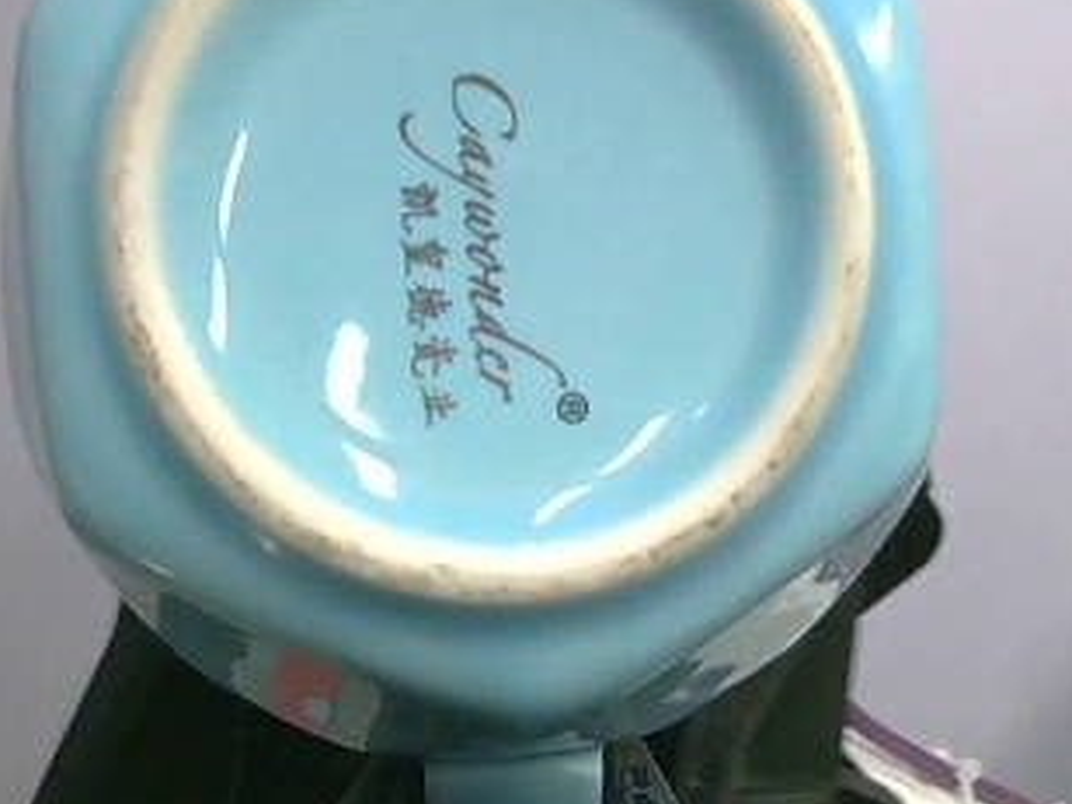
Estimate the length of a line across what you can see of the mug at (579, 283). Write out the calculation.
Real span ≈ 6.6 cm
Edge pixels: (146, 622), (911, 24)
Span in pixels = √((911 − 146)² + (622 − 24)²) = 971 px
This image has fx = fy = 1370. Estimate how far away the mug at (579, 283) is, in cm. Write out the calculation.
Distance from the camera = focal length × real span / span in pixels = 1370 × 6.6 / 971 = 9.3 cm
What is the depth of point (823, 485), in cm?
8.9
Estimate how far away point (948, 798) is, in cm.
41.8
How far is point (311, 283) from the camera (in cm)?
8.5
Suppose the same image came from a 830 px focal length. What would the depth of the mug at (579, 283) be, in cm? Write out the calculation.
Distance from the camera = focal length × real span / span in pixels = 830 × 6.6 / 971 = 5.6 cm
